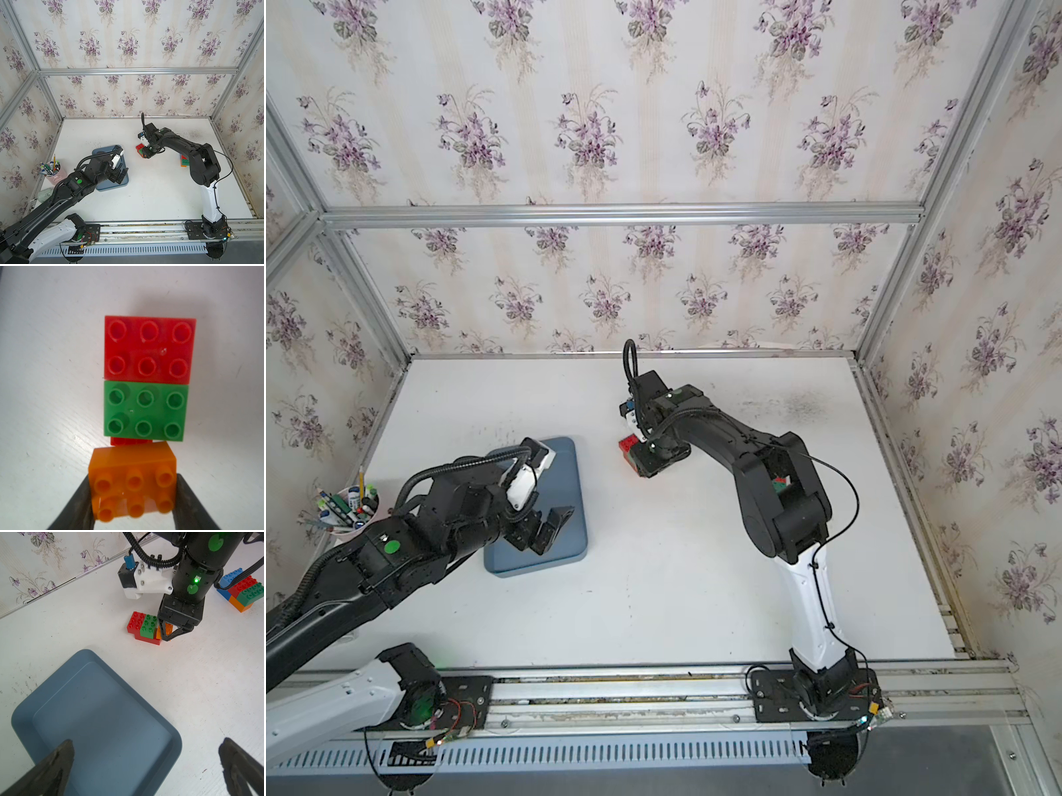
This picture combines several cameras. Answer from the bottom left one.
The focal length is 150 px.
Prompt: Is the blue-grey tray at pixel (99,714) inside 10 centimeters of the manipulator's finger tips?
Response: no

